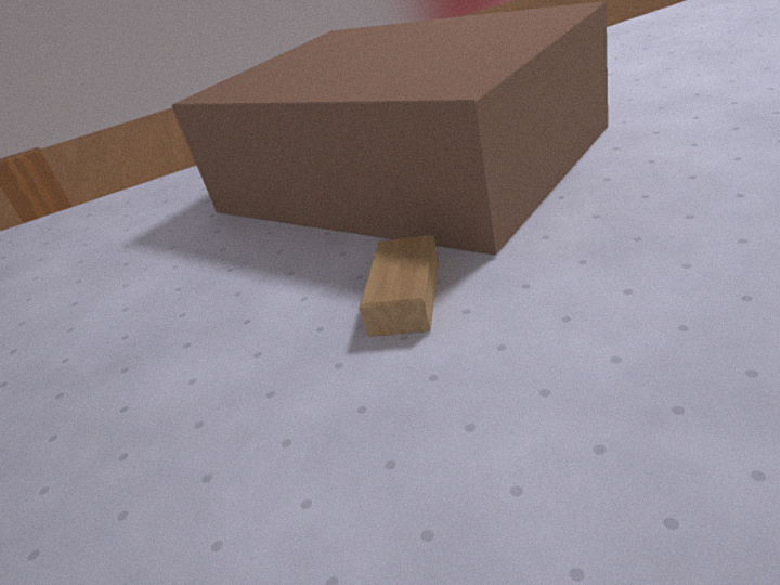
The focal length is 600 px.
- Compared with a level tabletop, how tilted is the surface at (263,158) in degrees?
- 90°
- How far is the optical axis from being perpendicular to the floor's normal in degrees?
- 33°
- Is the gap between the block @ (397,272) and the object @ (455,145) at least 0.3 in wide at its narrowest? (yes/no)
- Yes
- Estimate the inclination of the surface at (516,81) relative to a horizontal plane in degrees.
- 90°
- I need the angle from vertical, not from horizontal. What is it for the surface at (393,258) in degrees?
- 90°
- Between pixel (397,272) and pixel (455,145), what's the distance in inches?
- 2.6 in
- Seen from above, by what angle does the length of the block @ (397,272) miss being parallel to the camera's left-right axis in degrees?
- 82°
